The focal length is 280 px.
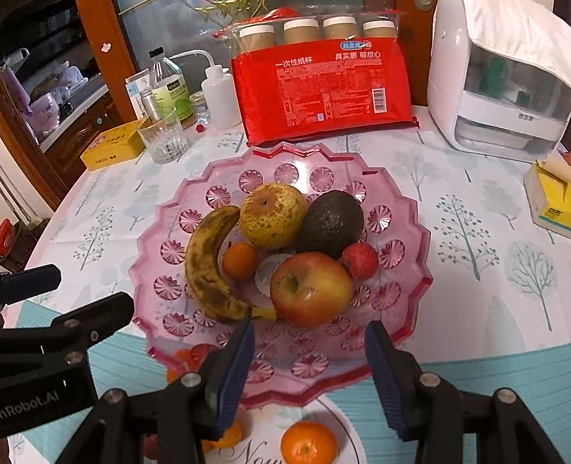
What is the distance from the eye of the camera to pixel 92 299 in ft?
1.011

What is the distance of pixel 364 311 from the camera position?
21.6cm

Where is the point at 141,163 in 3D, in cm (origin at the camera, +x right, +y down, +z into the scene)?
(-29.8, -14.6, 49.8)

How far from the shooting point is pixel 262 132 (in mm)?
411

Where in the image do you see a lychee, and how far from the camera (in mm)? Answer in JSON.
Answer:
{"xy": [360, 261], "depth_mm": 225}

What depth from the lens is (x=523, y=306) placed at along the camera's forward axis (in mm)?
211

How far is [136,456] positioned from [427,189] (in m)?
0.394

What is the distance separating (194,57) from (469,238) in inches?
23.81

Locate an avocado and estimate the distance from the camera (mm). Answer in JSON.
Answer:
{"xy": [331, 224], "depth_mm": 242}

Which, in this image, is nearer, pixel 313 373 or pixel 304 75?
pixel 313 373

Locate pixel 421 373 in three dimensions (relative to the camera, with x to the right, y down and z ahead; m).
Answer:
(0.044, 0.046, 0.073)

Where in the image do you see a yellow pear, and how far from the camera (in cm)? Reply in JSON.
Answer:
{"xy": [272, 215], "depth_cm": 26.2}

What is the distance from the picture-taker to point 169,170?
0.454 m

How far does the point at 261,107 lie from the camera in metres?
0.389

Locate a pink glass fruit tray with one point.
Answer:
(402, 212)

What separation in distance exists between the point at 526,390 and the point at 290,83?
0.492 m

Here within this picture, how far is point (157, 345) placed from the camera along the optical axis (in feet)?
0.611

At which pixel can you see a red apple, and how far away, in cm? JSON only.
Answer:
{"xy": [312, 290], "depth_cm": 20.2}

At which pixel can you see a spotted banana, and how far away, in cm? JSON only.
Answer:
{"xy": [204, 270], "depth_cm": 25.0}

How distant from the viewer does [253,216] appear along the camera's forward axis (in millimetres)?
266

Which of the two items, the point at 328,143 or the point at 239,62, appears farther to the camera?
the point at 328,143

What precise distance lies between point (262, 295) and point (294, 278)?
70mm

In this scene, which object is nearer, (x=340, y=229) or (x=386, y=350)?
(x=386, y=350)
